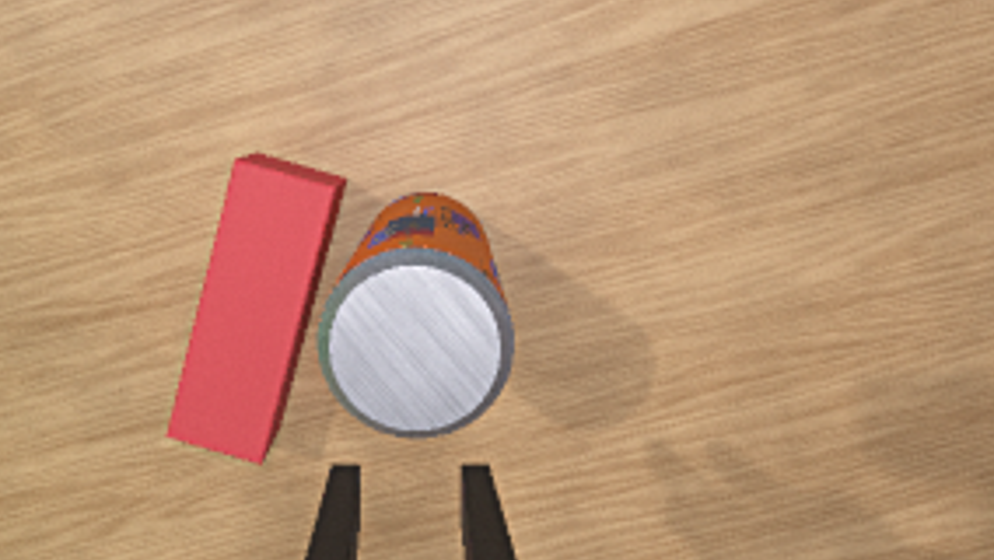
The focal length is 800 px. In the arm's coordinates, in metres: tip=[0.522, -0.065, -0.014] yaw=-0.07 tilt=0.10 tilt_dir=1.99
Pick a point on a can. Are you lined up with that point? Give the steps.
Can: at (418, 323)
Where the gripper would land: (420, 376)
Gap right in the image: about -0.001 m
Gap up in the image: about 0.015 m
Image right, in the arm's axes = (cos(yaw), sin(yaw)) = (cos(-0.07), sin(-0.07)) = (0.998, -0.070)
Image up, in the arm's axes = (-sin(yaw), cos(yaw)) = (0.070, 0.998)
Move = gap right * image right + gap up * image up = -0.001 * (0.998, -0.070) + 0.015 * (0.070, 0.998) = (0.000, 0.015) m
Goal = tip + move = (0.522, -0.065) + (0.000, 0.015) = (0.522, -0.050) m
Distance to move = sqrt(0.000^2 + 0.015^2) = 0.015 m
Lined up (within 0.02 m)? 0.015 < 0.02, so yes
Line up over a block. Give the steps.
Block: at (257, 306)
Where the gripper would land: (420, 376)
Gap right in the image: about -0.067 m
Gap up in the image: about -0.007 m, after correcting for the viewing angle (in raw pixels, the point is above the landing spot)
Image right, in the arm's axes = (cos(yaw), sin(yaw)) = (cos(-0.07), sin(-0.07)) = (0.998, -0.070)
Image up, in the arm's axes = (-sin(yaw), cos(yaw)) = (0.070, 0.998)
Move = gap right * image right + gap up * image up = -0.067 * (0.998, -0.070) + (-0.007) * (0.070, 0.998) = (-0.067, -0.002) m
Goal = tip + move = (0.522, -0.065) + (-0.067, -0.002) = (0.455, -0.067) m
Distance to move = sqrt((-0.067)^2 + (-0.002)^2) = 0.067 m
Lined up already (within 0.02 m)? 0.067 >= 0.02, so no
